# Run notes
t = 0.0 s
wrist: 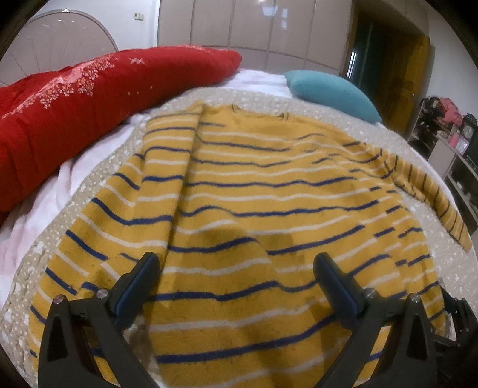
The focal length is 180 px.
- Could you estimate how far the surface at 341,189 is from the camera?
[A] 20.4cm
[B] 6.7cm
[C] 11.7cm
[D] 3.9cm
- [A]
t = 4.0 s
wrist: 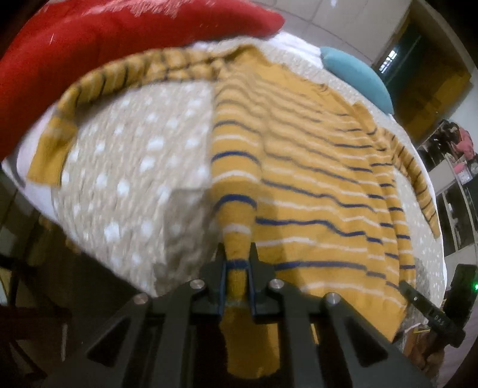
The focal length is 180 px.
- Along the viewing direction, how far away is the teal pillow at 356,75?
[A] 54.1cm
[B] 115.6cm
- [A]
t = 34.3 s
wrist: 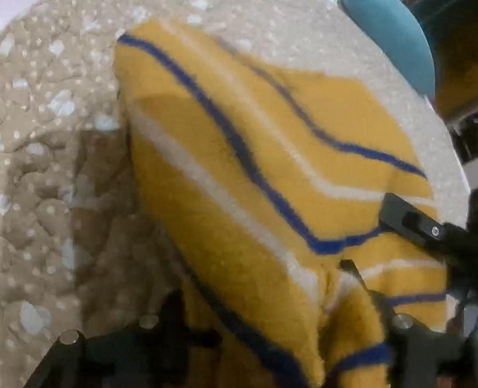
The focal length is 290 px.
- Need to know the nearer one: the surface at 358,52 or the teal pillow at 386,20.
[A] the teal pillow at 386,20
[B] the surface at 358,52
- [B]
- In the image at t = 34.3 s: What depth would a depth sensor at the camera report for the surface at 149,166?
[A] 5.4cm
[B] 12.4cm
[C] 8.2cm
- [C]
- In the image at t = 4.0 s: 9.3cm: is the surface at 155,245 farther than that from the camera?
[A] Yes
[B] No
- [A]
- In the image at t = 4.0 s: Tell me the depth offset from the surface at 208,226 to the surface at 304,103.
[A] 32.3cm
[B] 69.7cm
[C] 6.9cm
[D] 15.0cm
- [D]
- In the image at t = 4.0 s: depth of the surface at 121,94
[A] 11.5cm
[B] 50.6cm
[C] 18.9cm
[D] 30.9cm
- [C]
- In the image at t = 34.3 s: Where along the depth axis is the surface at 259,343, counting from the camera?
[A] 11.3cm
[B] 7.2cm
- [B]
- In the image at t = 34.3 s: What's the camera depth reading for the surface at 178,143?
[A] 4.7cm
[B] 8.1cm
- [B]
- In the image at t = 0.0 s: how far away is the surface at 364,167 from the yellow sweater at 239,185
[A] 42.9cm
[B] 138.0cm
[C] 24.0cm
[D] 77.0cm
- [C]
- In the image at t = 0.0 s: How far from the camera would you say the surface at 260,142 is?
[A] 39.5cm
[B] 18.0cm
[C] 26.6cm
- [C]
